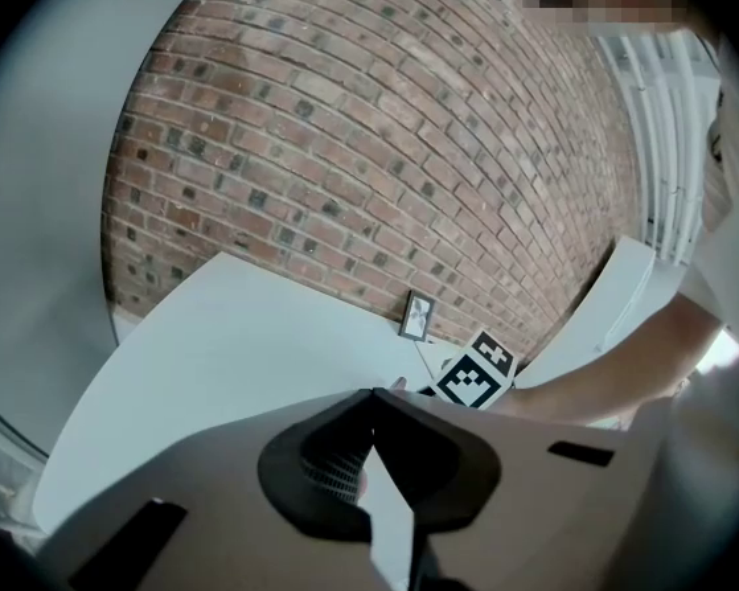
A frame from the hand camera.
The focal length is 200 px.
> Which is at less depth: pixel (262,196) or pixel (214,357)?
pixel (214,357)
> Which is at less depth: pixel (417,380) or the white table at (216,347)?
the white table at (216,347)
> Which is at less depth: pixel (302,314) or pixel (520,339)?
pixel (302,314)
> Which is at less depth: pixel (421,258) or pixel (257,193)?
pixel (257,193)
